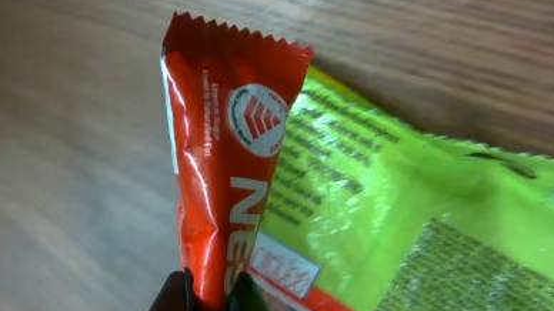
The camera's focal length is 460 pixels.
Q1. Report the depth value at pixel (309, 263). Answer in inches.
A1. 6.1

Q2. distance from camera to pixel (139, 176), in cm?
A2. 20.9

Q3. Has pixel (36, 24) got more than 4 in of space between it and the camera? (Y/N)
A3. Y

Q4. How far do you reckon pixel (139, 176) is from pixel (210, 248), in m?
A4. 0.139

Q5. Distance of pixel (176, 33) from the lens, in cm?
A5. 8.8

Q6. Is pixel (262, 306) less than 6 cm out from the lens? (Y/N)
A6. N

